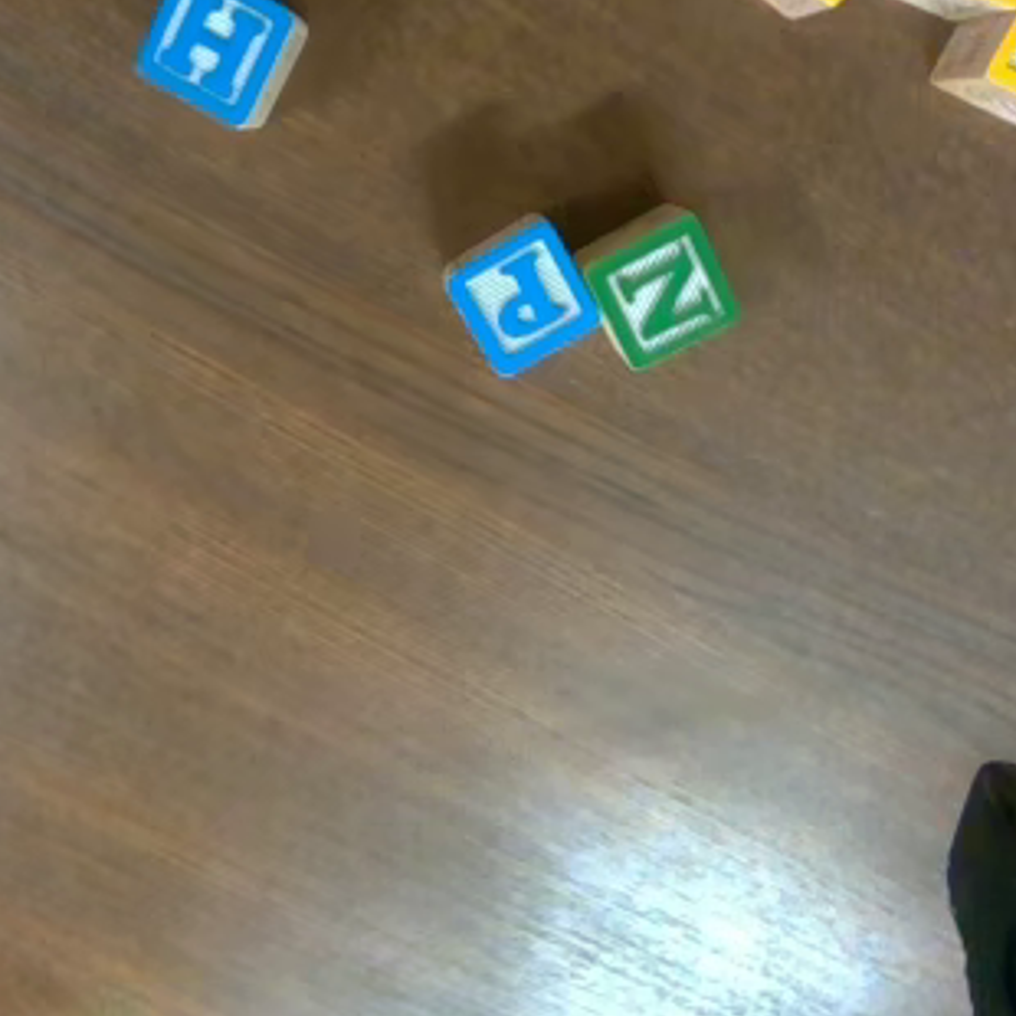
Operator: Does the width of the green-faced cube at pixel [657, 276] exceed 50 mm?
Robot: No
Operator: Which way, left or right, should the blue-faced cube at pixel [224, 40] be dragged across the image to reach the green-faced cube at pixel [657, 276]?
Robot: Right
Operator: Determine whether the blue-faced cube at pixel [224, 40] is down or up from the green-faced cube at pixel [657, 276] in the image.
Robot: Up
